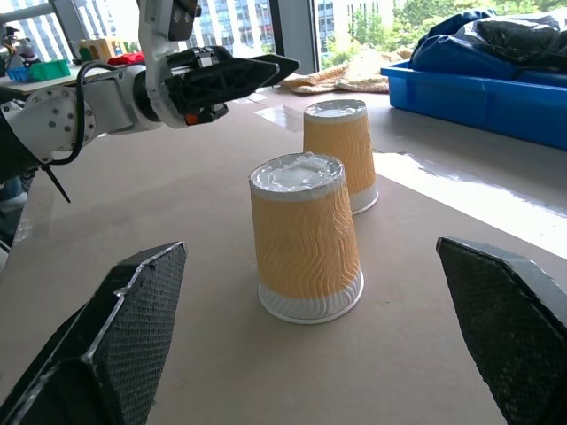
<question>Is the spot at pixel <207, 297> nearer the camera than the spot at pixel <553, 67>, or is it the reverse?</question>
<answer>The spot at pixel <207, 297>.</answer>
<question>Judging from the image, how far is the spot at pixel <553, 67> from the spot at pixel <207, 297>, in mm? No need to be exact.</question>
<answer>439 mm.</answer>
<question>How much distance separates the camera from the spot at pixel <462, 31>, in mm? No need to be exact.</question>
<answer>439 mm.</answer>
